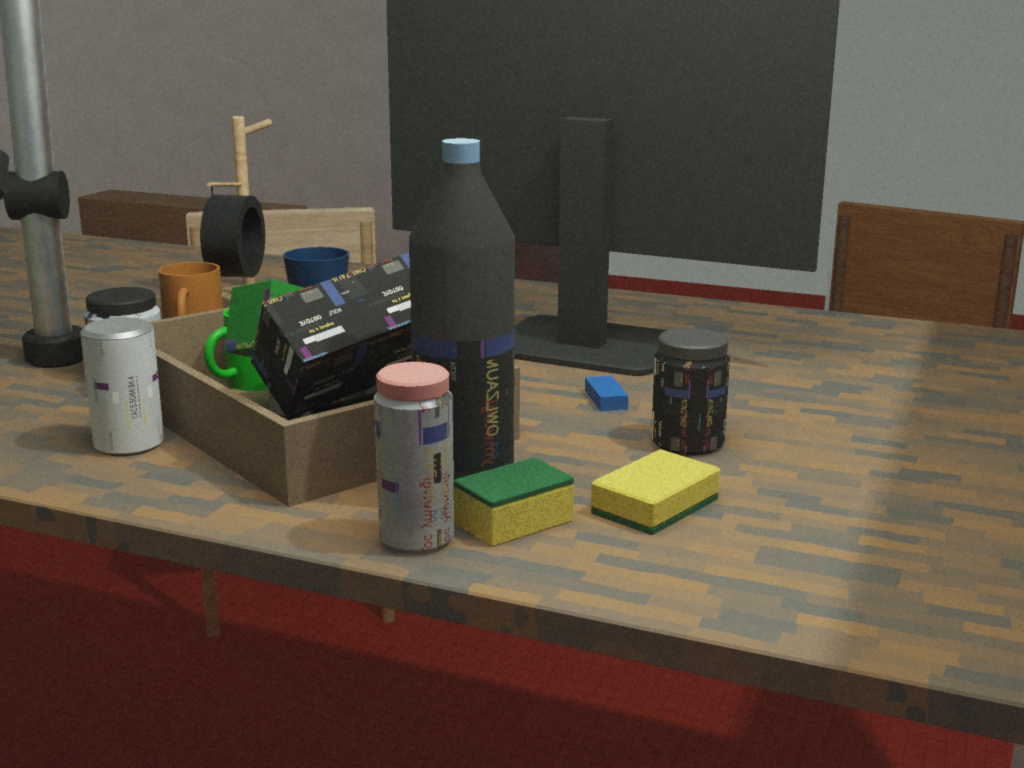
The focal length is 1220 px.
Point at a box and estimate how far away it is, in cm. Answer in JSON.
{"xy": [334, 336], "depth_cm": 107.5}
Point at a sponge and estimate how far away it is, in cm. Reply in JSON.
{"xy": [513, 501], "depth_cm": 98.6}
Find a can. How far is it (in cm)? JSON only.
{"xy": [122, 386], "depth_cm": 114.2}
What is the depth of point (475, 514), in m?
0.995
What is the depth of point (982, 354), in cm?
148.9
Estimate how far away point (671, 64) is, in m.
1.361
